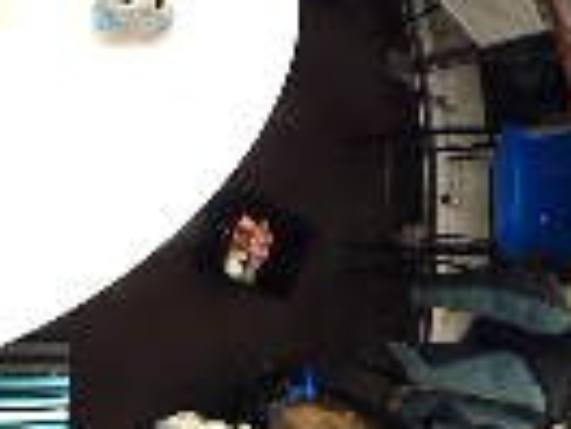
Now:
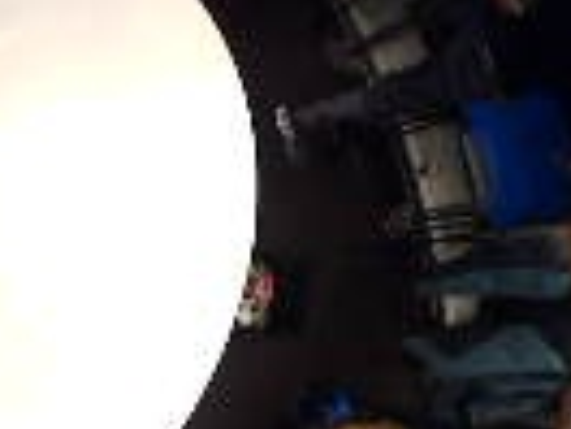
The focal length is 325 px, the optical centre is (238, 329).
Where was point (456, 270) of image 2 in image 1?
[457, 284]
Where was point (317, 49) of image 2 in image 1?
[379, 55]
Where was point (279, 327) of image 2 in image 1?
[266, 289]
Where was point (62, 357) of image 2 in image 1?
[31, 136]
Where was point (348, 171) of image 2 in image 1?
[373, 170]
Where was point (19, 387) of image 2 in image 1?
out of view
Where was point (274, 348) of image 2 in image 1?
[253, 312]
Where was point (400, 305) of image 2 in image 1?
[387, 317]
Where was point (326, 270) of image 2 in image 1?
[326, 255]
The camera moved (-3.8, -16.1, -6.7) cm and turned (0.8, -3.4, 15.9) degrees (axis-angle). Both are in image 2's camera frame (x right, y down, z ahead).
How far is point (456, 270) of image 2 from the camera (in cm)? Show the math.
Same point in image 1: (457, 284)
Lens distortion: too large to triangulate
Depth by eye ≈ 110.6 cm
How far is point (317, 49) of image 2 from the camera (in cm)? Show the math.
Same point in image 1: (379, 55)
Lens distortion: too large to triangulate
Depth by eye ≈ 153.4 cm
